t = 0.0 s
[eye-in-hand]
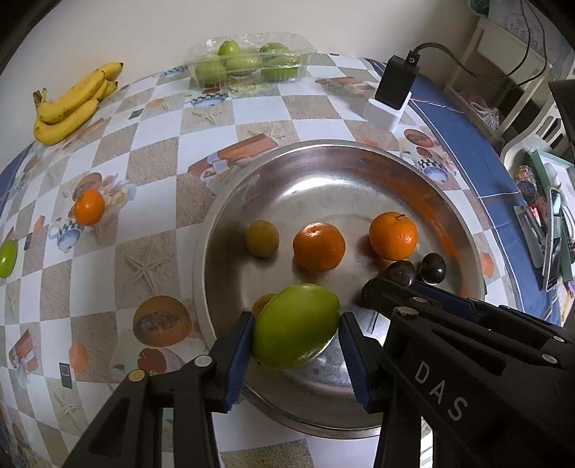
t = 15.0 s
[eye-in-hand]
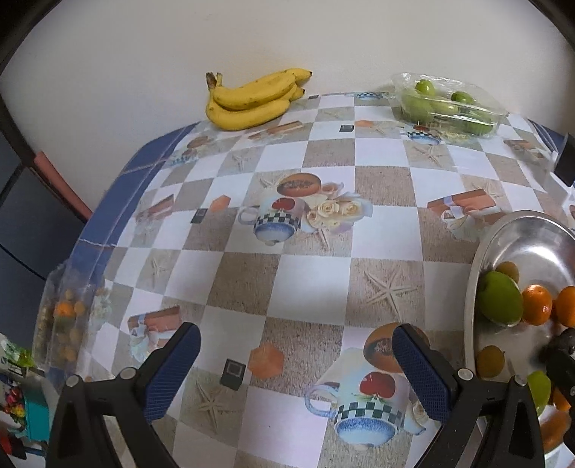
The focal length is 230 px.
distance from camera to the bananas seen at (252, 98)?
14.4 inches

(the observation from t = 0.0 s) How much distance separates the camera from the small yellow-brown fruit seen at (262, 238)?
6.5 inches

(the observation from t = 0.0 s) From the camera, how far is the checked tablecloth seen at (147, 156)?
8.6 inches

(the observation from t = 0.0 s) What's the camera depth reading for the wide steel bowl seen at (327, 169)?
8.1 inches

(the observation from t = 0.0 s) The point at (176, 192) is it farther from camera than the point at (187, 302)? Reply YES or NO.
YES

